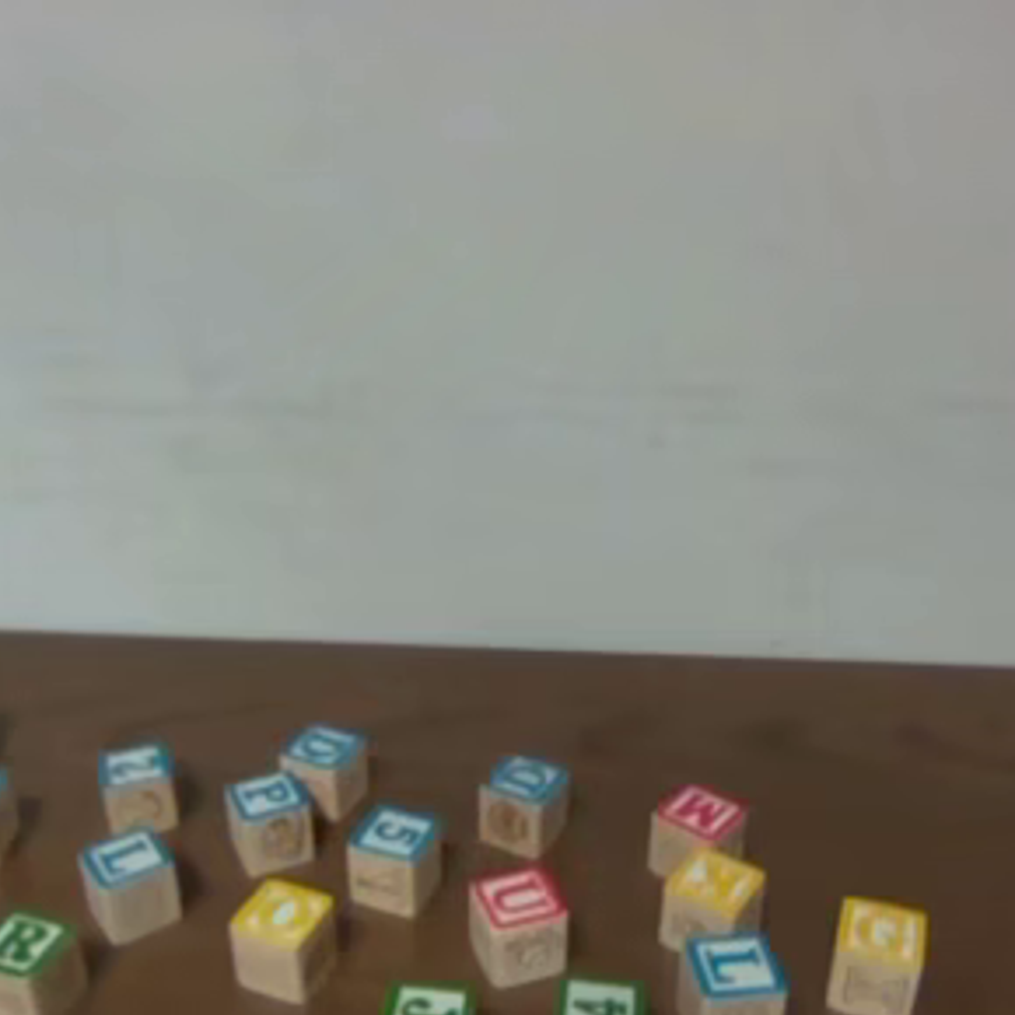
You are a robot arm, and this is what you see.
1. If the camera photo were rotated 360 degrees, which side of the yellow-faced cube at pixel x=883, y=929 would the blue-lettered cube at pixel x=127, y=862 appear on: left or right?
left
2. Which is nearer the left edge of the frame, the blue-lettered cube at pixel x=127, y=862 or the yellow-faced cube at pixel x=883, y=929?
the blue-lettered cube
